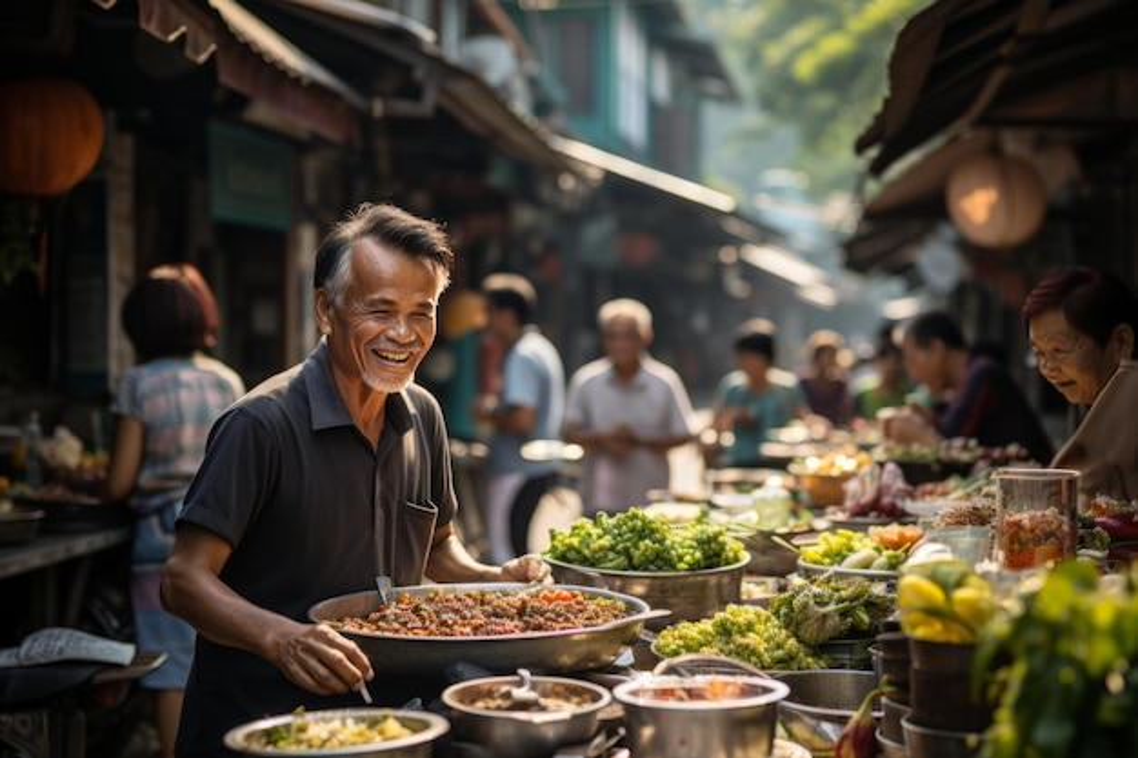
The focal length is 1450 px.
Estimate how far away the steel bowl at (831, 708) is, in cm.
379.5
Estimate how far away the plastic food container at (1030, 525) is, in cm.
360.7
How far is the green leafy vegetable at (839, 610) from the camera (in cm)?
412.9
